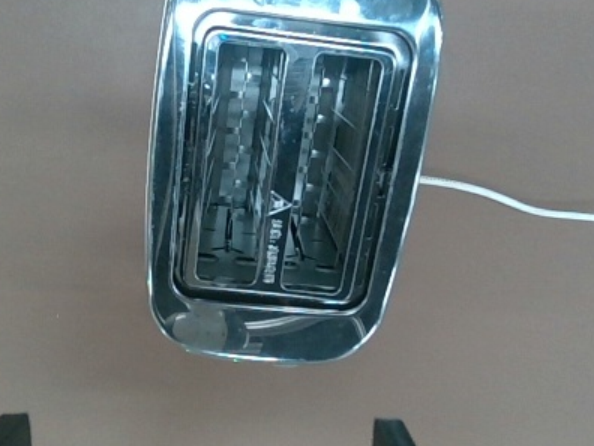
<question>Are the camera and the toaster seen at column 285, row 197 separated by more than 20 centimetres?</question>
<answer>yes</answer>
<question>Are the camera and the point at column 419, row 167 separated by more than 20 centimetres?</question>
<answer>yes</answer>
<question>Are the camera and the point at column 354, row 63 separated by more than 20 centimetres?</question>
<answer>yes</answer>
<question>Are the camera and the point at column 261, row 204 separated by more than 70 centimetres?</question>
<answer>no</answer>
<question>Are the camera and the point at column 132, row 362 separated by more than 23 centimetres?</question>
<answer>yes</answer>
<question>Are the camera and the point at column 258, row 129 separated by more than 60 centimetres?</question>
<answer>no</answer>
